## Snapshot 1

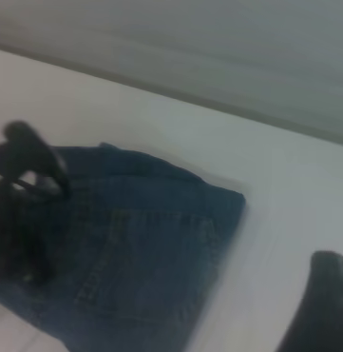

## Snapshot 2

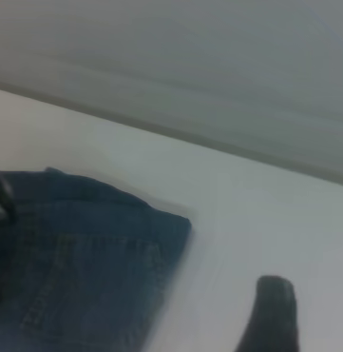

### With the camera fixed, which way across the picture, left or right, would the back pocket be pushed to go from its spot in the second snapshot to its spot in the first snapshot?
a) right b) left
a

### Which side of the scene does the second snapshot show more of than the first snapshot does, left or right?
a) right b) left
a

